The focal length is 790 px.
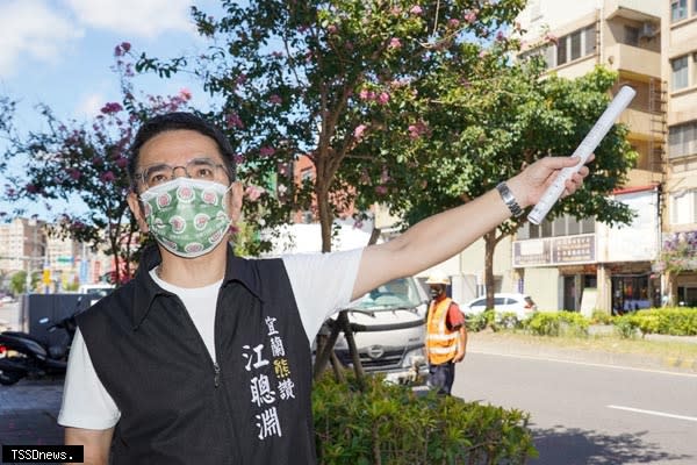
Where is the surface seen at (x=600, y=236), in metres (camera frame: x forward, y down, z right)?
(33.16, 0.17, 10.49)

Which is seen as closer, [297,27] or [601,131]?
[601,131]

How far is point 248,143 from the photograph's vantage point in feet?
20.1

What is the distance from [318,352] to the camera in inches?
201

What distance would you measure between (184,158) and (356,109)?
12.5ft

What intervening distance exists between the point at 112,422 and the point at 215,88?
460 centimetres

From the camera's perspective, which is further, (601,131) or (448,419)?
(448,419)

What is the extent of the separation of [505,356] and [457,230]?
1621cm

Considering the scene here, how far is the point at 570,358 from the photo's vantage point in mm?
16609

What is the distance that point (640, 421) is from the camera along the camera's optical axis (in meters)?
9.16

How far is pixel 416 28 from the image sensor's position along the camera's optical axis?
5551 mm

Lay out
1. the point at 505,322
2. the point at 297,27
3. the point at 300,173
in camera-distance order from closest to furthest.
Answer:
the point at 297,27 < the point at 300,173 < the point at 505,322

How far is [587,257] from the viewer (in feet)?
111

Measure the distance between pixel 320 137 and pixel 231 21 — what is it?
123 cm

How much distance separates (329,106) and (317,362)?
2083mm

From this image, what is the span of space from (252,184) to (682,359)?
10706mm

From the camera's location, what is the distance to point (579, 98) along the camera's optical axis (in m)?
21.2

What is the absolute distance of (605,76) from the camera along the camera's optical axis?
2209cm

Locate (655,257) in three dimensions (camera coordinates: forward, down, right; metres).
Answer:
(30.05, 0.94, 11.62)

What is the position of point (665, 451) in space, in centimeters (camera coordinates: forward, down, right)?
(755, 208, 301)

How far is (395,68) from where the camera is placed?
18.8 feet

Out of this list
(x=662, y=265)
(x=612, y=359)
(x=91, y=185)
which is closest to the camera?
(x=91, y=185)

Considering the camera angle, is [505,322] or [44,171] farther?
[505,322]
